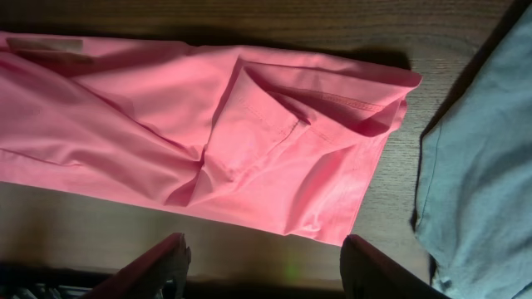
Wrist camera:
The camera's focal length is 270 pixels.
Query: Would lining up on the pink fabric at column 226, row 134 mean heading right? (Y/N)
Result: N
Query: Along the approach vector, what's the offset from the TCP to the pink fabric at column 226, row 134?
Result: 118 mm forward.
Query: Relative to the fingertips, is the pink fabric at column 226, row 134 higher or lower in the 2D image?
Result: Higher.
